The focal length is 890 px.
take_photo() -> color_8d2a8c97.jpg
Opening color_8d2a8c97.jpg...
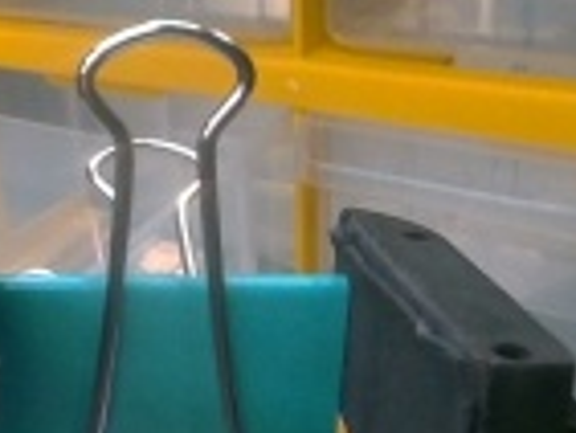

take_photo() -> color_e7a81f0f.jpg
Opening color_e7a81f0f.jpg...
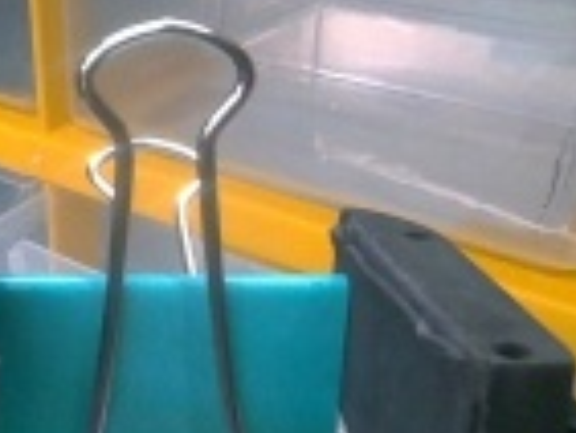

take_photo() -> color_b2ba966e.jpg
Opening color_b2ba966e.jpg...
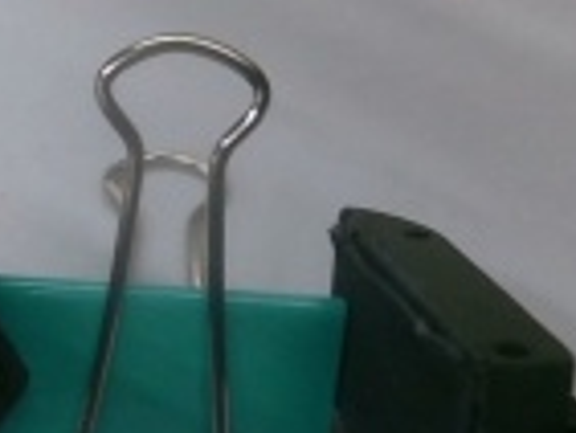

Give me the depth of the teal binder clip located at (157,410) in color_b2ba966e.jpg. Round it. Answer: 9 cm
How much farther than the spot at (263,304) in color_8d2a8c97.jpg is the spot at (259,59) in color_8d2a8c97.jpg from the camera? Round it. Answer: 12 cm
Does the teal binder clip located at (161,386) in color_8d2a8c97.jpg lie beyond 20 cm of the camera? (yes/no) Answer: no
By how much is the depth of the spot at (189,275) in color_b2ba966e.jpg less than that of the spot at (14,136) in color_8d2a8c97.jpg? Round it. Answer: 12 cm
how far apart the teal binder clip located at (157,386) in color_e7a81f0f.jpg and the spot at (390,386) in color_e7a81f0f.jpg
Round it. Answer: 2 cm
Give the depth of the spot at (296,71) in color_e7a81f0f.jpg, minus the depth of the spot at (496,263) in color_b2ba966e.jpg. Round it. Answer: 5 cm
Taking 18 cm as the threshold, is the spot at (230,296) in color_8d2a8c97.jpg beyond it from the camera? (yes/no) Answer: no
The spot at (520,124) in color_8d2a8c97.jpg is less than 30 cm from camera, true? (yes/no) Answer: yes
